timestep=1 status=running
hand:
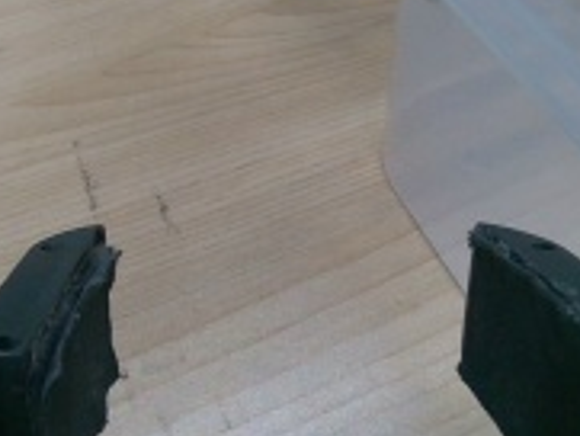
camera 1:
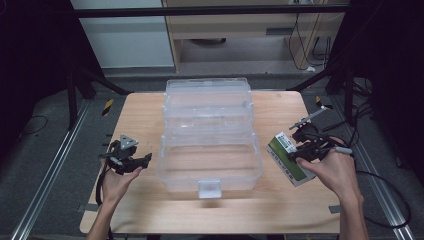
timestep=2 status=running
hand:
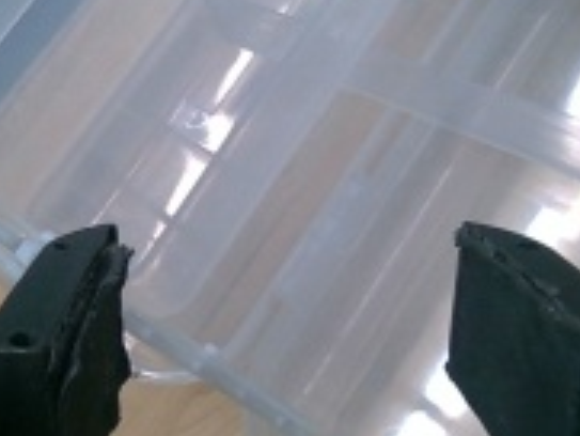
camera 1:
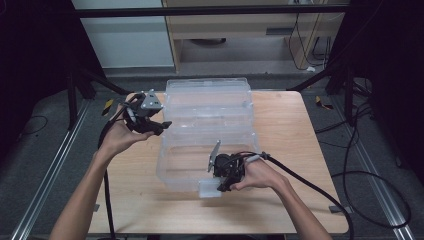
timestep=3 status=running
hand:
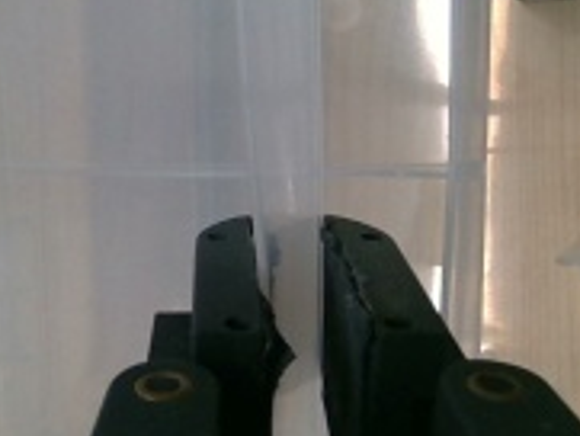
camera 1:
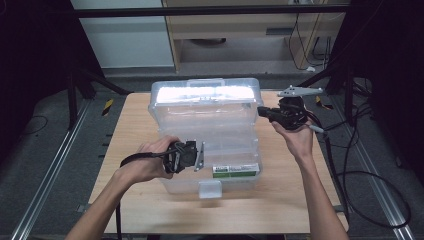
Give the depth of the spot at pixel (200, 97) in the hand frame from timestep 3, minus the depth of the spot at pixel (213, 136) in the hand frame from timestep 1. -4.7 cm
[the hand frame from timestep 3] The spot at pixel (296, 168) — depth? around 12.1 cm
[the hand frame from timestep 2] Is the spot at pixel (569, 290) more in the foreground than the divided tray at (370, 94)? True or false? true
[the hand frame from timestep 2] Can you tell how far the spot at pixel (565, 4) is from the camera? around 35.4 cm
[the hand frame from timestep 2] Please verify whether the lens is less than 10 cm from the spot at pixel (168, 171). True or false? false
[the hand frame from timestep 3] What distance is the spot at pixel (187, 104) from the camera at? around 18.7 cm
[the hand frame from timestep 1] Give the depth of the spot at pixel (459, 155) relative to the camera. around 18.2 cm
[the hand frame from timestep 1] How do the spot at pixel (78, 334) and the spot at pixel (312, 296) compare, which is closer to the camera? the spot at pixel (78, 334)
